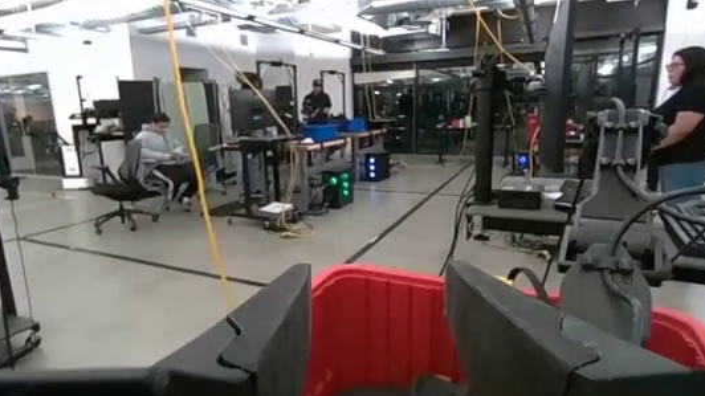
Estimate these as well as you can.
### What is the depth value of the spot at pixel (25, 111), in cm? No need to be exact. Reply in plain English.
The z-distance from the camera to the spot at pixel (25, 111) is 507 centimetres.

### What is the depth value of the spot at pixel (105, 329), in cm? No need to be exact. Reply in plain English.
The z-distance from the camera to the spot at pixel (105, 329) is 238 centimetres.

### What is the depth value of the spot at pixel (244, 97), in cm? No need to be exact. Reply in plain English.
The z-distance from the camera to the spot at pixel (244, 97) is 419 centimetres.

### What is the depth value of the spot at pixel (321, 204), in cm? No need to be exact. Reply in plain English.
The z-distance from the camera to the spot at pixel (321, 204) is 485 centimetres.

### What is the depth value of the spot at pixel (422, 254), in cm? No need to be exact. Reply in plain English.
The z-distance from the camera to the spot at pixel (422, 254) is 342 centimetres.

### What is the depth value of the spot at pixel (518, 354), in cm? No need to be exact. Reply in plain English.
The z-distance from the camera to the spot at pixel (518, 354) is 7 centimetres.

